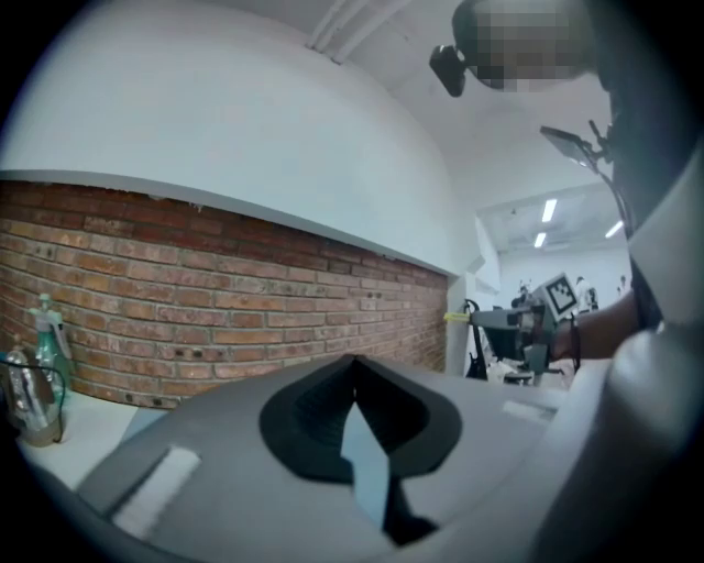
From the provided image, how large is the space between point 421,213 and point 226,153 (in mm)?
1053

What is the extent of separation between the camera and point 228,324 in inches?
17.34

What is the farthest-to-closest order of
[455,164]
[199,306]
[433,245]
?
1. [455,164]
2. [433,245]
3. [199,306]

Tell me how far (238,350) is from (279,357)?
14.6 centimetres

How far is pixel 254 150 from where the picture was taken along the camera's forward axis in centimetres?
39.3

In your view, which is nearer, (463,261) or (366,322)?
(366,322)

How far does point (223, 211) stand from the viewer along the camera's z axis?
0.45 m

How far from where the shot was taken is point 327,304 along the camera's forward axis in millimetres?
676

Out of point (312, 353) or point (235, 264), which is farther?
point (312, 353)

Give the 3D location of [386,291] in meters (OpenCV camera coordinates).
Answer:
(0.191, 0.086, 0.923)

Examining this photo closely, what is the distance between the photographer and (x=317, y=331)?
636mm

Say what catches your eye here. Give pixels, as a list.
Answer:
- spray bottle (44, 331)

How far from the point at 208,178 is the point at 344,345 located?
76.8 centimetres

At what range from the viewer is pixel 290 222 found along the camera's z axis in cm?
52.2

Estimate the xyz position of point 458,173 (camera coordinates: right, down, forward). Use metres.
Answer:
(1.264, -1.242, 1.619)

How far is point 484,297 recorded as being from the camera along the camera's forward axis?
3.07 metres

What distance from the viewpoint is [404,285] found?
1.04 meters

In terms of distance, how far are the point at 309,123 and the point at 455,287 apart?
1675 millimetres
